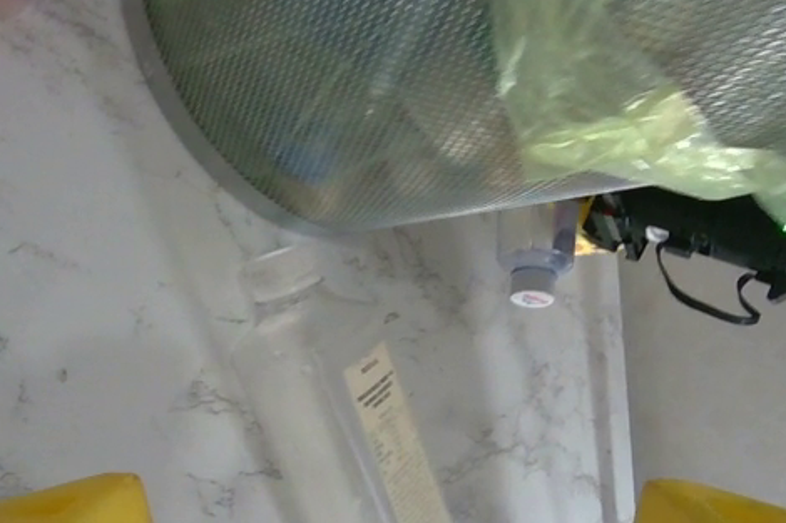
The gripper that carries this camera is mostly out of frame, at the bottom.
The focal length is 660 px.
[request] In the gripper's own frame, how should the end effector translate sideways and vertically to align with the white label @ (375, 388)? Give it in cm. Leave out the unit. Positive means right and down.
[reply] -0.9, 10.1
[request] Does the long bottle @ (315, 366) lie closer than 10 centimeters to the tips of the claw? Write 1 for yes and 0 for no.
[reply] 0
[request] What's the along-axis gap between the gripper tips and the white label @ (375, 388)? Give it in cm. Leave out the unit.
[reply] 16.4
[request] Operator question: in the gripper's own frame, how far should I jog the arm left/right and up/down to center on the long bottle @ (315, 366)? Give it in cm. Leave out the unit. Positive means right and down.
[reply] -3.7, 10.1
